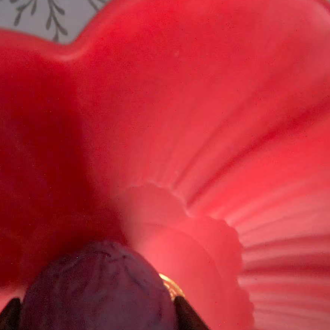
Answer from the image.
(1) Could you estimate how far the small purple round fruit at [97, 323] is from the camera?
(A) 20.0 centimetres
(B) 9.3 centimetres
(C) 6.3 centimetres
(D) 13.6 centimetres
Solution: (C) 6.3 centimetres
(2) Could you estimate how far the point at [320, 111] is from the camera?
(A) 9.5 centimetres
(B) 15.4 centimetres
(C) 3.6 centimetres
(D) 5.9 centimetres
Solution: (A) 9.5 centimetres
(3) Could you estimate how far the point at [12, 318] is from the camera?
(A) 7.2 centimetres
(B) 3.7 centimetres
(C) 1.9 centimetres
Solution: (A) 7.2 centimetres
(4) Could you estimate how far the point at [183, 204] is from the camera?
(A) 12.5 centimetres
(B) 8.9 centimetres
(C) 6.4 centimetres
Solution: (A) 12.5 centimetres
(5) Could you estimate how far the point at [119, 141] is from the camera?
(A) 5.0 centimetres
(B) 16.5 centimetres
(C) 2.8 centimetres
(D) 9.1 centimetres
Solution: (D) 9.1 centimetres
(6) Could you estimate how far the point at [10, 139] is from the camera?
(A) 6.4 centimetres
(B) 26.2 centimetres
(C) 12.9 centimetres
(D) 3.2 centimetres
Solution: (A) 6.4 centimetres
